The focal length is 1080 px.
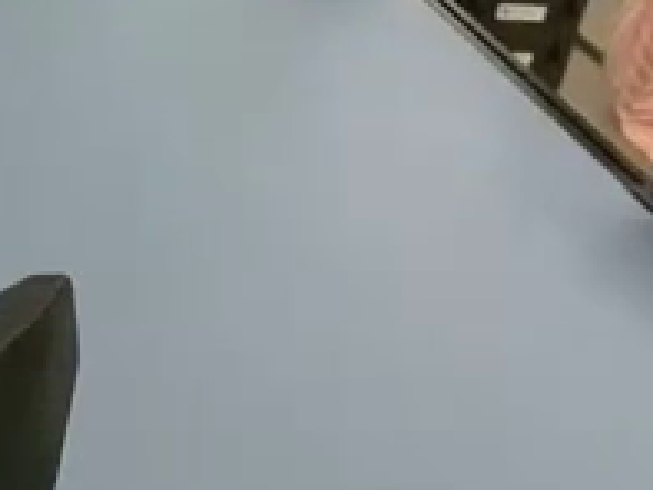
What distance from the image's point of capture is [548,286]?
1.350 feet

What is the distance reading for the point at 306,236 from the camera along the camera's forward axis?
0.403 meters

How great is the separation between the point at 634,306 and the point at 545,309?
40 mm

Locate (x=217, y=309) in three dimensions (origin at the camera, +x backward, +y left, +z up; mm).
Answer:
(-356, 36, -20)

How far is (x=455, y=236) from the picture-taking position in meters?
0.427

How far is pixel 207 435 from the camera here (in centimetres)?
30.9

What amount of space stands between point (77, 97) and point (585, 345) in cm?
23.1

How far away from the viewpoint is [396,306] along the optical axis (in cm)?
38.0

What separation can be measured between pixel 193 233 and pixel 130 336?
63mm

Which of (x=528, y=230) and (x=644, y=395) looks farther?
(x=528, y=230)

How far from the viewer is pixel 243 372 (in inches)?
13.18

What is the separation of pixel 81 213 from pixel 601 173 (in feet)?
0.804

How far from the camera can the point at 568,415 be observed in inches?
13.81

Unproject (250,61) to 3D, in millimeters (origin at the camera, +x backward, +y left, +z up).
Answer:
(-519, 37, 90)

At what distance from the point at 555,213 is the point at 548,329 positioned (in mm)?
86

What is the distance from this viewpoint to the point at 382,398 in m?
0.339

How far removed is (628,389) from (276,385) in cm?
12.2

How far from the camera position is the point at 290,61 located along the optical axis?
529 mm

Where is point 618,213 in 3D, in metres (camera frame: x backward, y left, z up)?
(-0.472, -0.127, 0.015)

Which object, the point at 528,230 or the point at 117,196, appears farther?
the point at 528,230
